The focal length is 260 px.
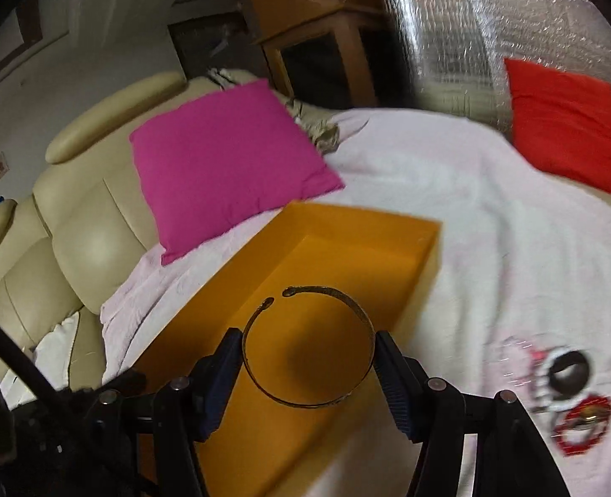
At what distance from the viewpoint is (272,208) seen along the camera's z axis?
477 mm

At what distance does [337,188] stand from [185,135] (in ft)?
1.096

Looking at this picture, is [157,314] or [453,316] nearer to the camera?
[453,316]

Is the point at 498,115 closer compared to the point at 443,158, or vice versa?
the point at 443,158

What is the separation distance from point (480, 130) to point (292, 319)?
54.5cm

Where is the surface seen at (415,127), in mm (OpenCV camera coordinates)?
(244, -274, 496)

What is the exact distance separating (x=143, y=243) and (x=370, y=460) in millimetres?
576

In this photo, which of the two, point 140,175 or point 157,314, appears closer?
point 157,314

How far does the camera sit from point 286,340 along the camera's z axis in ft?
0.785

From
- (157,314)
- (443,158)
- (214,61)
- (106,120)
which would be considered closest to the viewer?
(157,314)

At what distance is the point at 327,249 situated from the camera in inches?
13.13

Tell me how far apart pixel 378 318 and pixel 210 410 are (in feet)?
0.639

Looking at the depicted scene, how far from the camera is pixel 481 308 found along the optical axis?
205mm

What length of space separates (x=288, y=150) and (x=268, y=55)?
69.4 cm

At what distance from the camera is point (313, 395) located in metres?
0.189

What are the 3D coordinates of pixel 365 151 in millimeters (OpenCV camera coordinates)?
(131, -215, 532)

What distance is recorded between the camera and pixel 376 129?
0.534m

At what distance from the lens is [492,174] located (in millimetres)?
349

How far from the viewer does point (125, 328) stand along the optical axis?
0.366 meters

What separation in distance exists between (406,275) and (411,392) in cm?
20.6

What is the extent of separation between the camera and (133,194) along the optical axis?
1.644ft

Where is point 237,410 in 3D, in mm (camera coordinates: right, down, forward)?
(-62, 146, 197)

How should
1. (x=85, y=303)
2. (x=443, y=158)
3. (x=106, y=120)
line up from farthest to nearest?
(x=106, y=120) → (x=85, y=303) → (x=443, y=158)
